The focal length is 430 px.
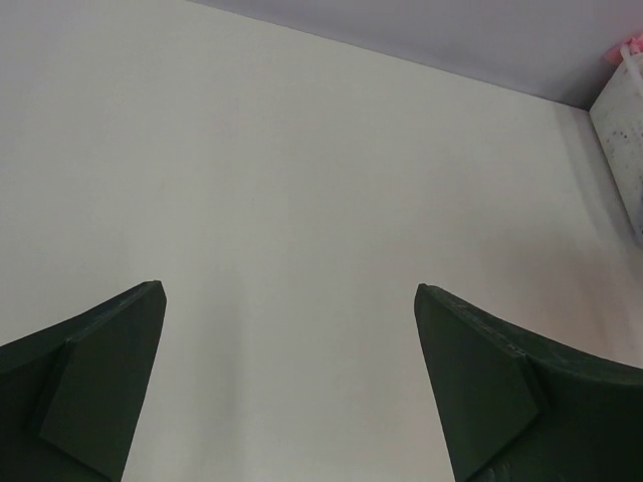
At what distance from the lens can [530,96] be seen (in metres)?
0.723

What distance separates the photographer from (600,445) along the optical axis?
64 millimetres

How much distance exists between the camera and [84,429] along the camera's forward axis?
0.092 m

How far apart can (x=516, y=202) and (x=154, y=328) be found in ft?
1.754

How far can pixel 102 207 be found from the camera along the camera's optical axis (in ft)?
1.205

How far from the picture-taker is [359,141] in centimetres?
52.5

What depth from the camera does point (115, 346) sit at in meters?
0.107

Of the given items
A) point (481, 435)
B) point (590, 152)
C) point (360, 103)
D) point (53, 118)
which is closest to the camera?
point (481, 435)

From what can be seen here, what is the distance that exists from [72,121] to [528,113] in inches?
25.12

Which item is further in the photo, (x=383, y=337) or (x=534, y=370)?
(x=383, y=337)

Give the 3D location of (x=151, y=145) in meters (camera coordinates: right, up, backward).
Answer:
(-0.168, 0.095, -0.417)

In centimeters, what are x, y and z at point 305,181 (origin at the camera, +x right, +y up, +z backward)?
(-1.8, 6.4, -46.4)

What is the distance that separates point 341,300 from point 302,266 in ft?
0.157

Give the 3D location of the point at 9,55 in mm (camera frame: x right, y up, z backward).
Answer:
(-311, 185, -411)

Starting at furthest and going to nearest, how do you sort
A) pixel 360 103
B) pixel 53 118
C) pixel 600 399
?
pixel 360 103, pixel 53 118, pixel 600 399

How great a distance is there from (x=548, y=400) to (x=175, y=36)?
21.64 inches

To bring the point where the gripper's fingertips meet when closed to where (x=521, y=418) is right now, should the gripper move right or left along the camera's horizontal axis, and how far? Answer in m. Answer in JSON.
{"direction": "right", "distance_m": 0.050}

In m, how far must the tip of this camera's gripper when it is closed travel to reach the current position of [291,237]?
0.274

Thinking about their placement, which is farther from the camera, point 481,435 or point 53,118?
point 53,118

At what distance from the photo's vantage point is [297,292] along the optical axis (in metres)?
0.394

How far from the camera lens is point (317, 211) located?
17.67 inches

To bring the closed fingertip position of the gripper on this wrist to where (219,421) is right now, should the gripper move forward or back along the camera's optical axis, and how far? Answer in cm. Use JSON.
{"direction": "forward", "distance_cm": 16.9}

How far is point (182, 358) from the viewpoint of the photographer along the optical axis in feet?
1.082

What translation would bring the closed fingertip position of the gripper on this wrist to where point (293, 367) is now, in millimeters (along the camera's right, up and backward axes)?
(-11, -86, -210)

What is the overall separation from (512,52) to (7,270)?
0.716 meters

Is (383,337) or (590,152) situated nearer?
(383,337)

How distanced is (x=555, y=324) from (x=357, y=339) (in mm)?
243
